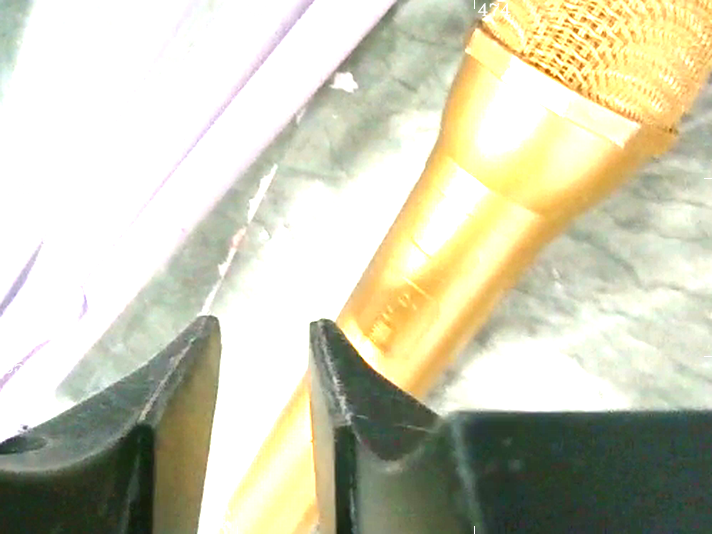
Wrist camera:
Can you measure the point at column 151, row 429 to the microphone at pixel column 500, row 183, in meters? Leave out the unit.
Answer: 0.09
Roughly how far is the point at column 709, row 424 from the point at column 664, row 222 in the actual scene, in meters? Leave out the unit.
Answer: 0.14
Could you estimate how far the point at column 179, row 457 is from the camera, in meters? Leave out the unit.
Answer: 0.09
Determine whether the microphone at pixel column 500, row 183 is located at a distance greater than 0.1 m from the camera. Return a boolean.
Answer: true
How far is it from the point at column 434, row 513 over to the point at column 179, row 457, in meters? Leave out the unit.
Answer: 0.06
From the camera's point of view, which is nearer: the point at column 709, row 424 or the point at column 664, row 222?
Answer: point at column 709, row 424
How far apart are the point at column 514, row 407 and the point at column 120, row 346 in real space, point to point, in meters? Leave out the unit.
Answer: 0.17
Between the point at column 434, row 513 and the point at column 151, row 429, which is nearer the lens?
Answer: point at column 434, row 513
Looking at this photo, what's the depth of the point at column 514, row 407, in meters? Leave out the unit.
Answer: 0.19
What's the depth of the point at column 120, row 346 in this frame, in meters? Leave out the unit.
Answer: 0.27
